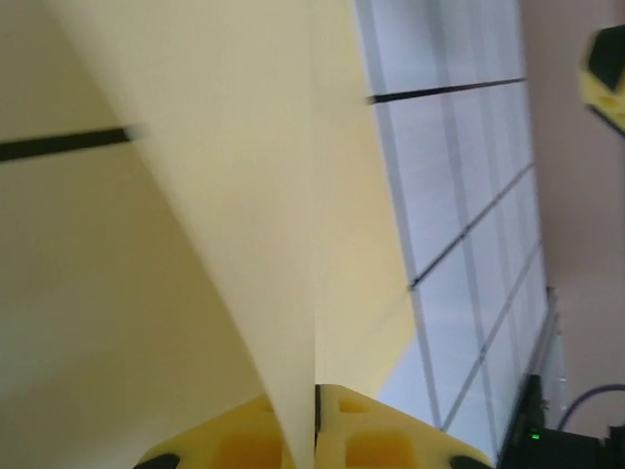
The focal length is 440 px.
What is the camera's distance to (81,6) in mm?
101

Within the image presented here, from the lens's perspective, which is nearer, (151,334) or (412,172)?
(151,334)

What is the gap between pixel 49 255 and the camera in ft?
0.30

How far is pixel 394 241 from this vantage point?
225 millimetres

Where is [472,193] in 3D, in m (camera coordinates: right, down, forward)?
(0.122, -0.031, 0.336)

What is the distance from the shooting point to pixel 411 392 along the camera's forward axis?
23.1 cm

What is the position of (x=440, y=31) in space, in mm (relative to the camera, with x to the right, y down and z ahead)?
(85, -136, 295)

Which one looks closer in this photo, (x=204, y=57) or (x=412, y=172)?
(x=204, y=57)

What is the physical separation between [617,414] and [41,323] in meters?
0.81

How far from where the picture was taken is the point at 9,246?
0.09 metres

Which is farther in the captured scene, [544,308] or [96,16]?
[544,308]

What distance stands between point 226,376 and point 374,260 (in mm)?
99

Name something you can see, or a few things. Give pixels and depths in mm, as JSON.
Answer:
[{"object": "sheet", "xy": [233, 201], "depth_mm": 134}]

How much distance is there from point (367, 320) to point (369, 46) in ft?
0.43

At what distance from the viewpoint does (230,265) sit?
13.2 centimetres

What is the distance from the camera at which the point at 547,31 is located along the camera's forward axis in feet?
1.84

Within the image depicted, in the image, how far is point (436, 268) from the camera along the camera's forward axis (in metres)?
0.27

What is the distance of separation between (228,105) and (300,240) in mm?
53
